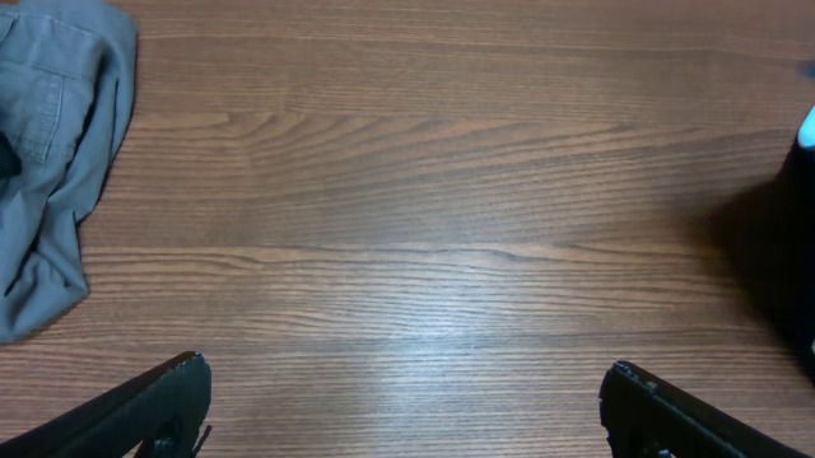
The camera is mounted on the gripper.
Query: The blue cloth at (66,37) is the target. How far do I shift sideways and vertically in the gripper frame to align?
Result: left: 25.2 cm / up: 6.7 cm
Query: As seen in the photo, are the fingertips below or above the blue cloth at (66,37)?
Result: below
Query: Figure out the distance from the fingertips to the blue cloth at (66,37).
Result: approx 37.0 cm
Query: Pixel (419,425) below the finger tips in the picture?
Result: yes
